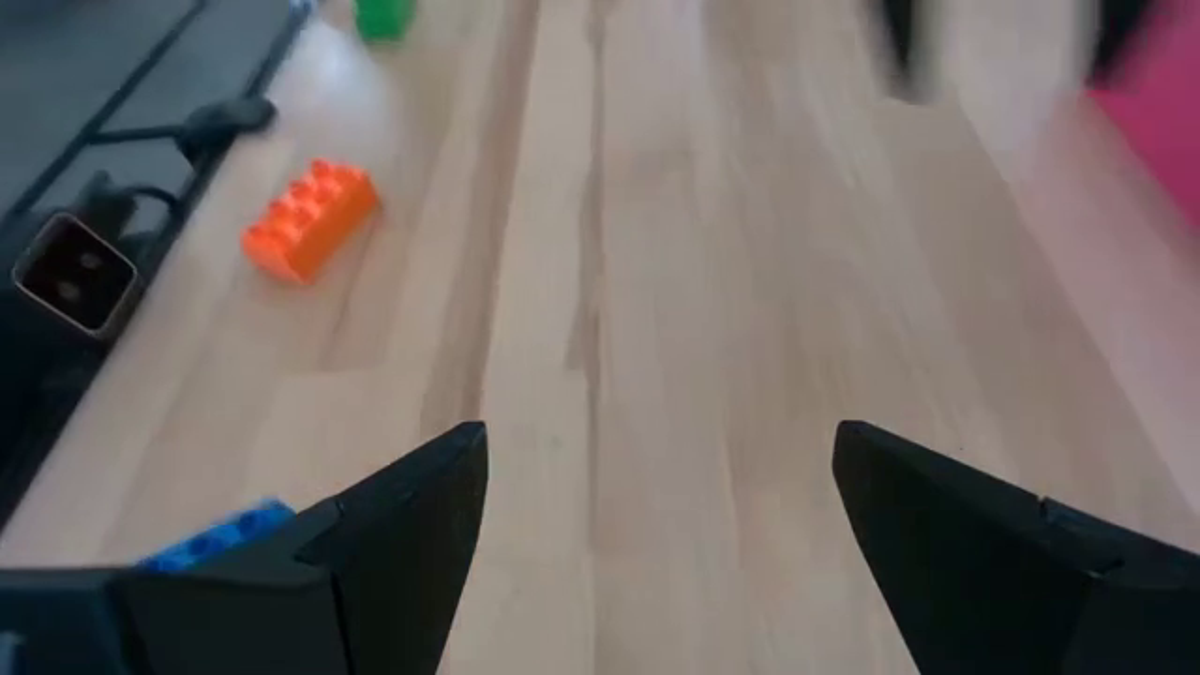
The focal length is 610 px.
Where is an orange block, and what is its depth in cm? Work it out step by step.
Pixel: (310, 218)
Edge pixels: (265, 269), (358, 169)
Size in pixels = √((358 - 265)² + (269 - 169)²) = 137 px
Physical size ≈ 6.6 cm
Depth = focal length · physical size / size in pixels = 610 · 6.6 / 137 = 29.4 cm
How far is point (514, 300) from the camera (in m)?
0.26
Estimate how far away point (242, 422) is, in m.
0.24
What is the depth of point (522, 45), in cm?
38.8
